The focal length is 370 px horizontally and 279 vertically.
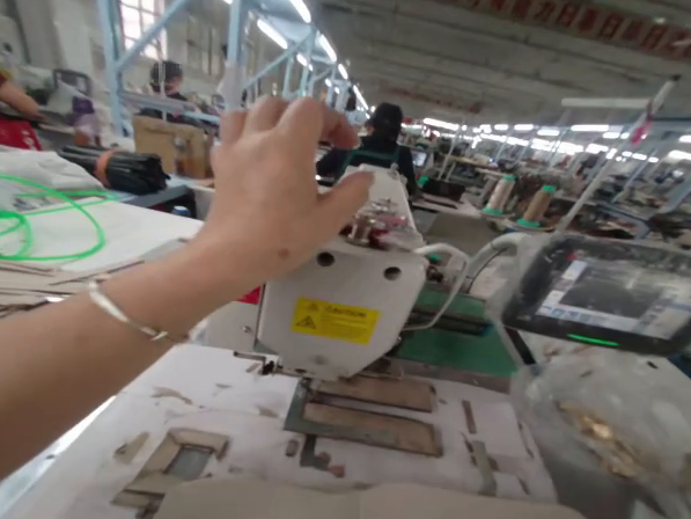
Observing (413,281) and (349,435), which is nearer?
(413,281)

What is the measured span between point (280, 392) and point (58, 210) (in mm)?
763

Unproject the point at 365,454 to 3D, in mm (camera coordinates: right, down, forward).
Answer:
(21, 258, 323)

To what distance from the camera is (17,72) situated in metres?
2.58

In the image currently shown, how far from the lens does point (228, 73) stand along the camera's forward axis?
2036 mm

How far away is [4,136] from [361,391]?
2580 mm

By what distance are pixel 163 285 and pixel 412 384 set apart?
36.4 cm

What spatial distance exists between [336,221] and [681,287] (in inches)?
15.53

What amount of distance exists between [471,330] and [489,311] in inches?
8.31

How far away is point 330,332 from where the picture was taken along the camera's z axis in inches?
11.06

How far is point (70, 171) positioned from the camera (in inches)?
45.14

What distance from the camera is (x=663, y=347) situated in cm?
40.4

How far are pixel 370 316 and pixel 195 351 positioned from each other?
0.28 metres

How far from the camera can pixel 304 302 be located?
0.891 feet

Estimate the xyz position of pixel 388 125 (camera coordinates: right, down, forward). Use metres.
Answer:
(0.221, -0.887, 2.202)

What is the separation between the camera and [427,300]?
79.7cm

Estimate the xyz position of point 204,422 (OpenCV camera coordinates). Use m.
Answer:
(-0.143, 0.216, 0.330)

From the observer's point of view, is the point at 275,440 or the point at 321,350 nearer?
the point at 321,350

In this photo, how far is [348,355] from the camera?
291mm

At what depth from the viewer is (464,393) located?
460 millimetres
